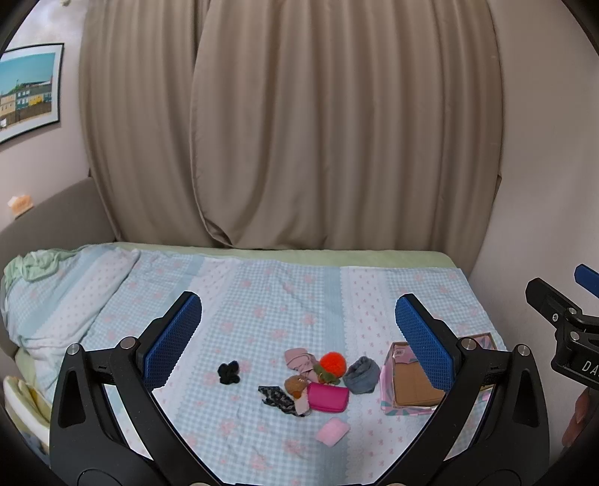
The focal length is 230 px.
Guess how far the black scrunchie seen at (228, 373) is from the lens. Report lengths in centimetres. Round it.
Roughly 52 centimetres from the viewpoint.

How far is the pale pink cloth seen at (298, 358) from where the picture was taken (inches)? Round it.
About 23 inches.

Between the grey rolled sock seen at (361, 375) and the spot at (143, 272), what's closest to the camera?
That's the grey rolled sock seen at (361, 375).

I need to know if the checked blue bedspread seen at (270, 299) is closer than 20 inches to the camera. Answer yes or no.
no

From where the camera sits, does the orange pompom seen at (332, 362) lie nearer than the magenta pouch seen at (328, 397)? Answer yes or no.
no

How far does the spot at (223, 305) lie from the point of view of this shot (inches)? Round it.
It's roughly 31 inches from the lens.

